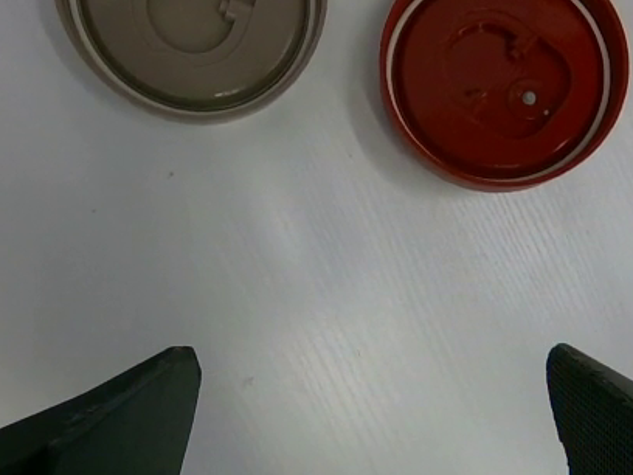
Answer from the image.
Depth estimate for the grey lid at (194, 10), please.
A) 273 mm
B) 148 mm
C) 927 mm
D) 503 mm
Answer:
A) 273 mm
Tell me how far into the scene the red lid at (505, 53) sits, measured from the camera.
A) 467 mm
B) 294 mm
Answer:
B) 294 mm
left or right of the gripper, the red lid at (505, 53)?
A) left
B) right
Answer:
B) right
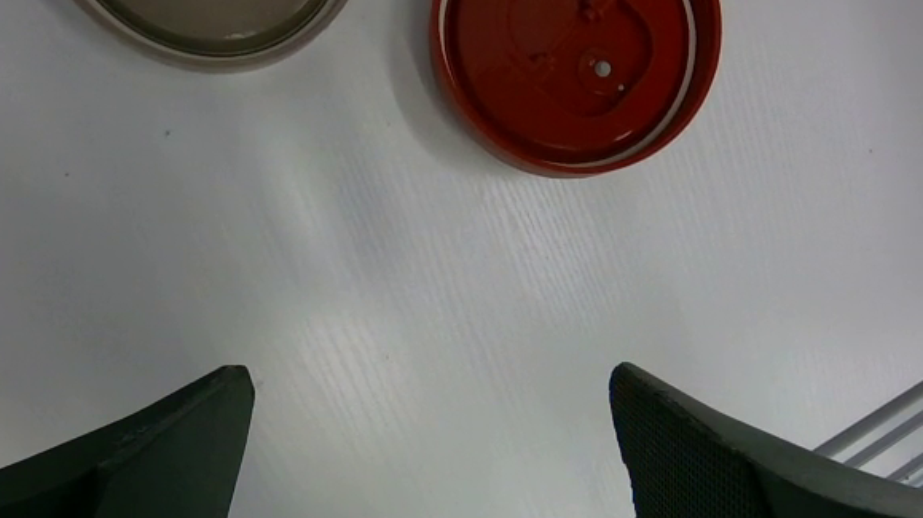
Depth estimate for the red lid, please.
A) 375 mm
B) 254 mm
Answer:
B) 254 mm
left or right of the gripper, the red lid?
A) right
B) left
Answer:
A) right
